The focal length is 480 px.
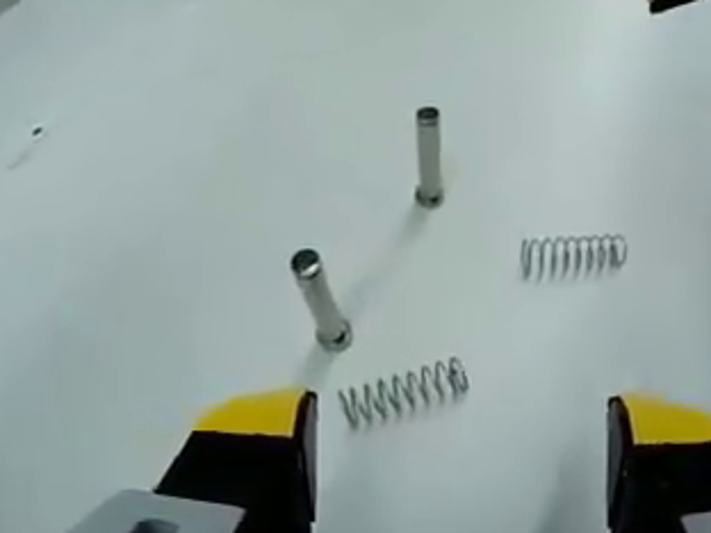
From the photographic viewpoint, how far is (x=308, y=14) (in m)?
0.416

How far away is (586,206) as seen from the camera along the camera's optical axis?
0.788ft

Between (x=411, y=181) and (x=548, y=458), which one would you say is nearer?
(x=548, y=458)

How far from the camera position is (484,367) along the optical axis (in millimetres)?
200

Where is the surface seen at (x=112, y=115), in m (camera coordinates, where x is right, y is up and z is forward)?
(-0.214, 0.115, 0.362)

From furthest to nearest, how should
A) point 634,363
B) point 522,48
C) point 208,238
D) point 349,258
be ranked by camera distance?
point 522,48
point 208,238
point 349,258
point 634,363

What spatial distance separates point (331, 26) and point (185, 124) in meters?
0.164

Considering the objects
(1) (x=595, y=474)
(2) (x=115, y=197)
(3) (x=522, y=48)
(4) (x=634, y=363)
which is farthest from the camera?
(3) (x=522, y=48)

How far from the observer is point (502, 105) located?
298 millimetres

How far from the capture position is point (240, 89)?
0.351m

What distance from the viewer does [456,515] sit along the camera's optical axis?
167 mm

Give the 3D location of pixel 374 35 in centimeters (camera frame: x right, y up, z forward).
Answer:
(1.0, 19.4, 37.6)

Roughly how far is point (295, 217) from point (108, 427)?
153mm

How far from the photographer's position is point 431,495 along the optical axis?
173mm

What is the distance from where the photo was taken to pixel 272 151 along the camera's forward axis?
0.302 metres

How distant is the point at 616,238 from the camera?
8.69 inches

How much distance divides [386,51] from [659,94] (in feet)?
0.719

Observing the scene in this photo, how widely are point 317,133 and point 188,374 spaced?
0.173 meters

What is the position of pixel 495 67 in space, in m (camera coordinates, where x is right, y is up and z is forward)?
(0.102, 0.149, 0.327)

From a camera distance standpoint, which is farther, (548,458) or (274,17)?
(274,17)

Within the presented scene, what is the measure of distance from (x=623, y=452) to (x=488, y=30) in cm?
37.4

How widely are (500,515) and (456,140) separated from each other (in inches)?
8.47
